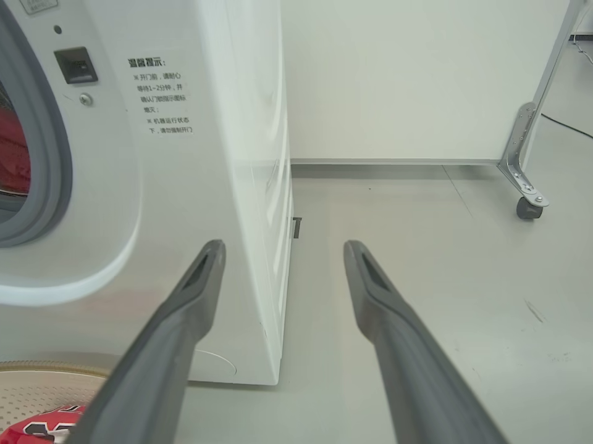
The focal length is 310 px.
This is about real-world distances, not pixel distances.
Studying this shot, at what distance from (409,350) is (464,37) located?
0.791 metres

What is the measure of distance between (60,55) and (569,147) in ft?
4.548

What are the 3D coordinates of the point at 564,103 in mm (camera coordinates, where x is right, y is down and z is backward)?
(1146, -507, -1344)

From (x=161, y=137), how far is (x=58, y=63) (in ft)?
0.254

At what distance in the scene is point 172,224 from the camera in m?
0.235

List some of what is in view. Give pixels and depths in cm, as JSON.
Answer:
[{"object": "grey gasket", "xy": [58, 167], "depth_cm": 22.0}]

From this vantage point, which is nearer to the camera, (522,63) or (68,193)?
(68,193)

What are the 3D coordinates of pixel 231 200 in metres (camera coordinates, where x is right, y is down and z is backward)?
(-0.047, -0.016, -0.219)

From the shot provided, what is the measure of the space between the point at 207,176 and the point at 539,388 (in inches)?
22.47

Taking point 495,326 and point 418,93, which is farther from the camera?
point 418,93

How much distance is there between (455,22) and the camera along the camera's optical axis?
636mm

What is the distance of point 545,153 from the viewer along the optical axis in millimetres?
1024

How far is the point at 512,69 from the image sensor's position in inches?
27.17

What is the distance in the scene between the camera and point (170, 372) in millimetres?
59

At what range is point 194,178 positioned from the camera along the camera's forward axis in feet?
0.679

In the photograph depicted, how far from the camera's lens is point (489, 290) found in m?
0.612

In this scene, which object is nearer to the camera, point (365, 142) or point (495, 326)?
point (495, 326)

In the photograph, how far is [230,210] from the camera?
8.85 inches
